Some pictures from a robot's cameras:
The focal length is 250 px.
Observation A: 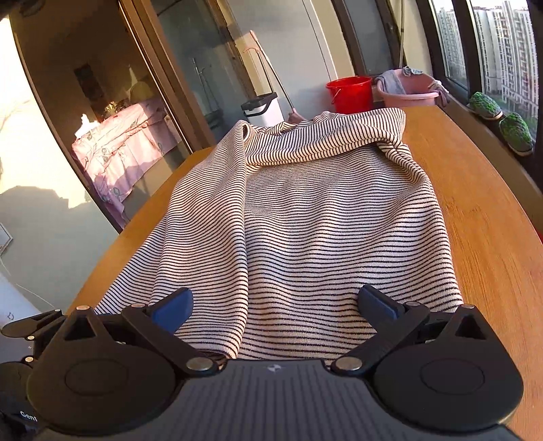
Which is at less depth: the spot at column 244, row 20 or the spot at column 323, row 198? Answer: the spot at column 323, row 198
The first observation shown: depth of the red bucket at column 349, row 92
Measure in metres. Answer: 1.39 meters
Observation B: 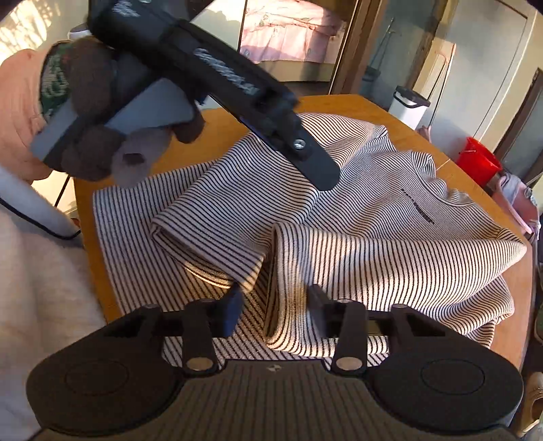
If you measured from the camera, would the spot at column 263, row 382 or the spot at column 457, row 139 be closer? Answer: the spot at column 263, row 382
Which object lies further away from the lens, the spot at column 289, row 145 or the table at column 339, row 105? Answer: the table at column 339, row 105
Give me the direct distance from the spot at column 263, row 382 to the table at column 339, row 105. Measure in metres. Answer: 0.49 meters
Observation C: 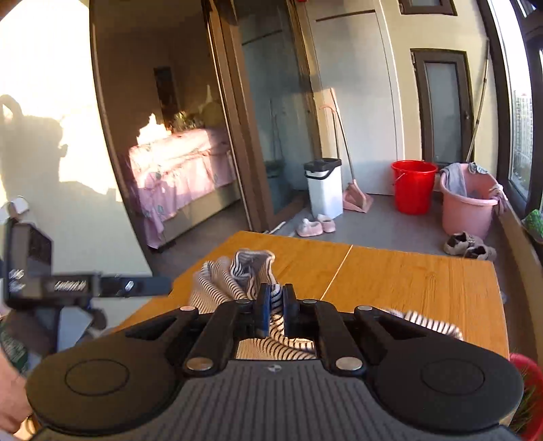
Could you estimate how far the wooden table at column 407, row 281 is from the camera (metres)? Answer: 0.33 meters
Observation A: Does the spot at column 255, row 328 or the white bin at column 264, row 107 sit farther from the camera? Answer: the white bin at column 264, row 107
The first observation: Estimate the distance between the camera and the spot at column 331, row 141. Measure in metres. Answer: 0.27 meters
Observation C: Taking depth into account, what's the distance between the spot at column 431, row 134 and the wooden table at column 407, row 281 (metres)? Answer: 1.66 meters
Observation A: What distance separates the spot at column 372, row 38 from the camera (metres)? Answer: 1.34 meters
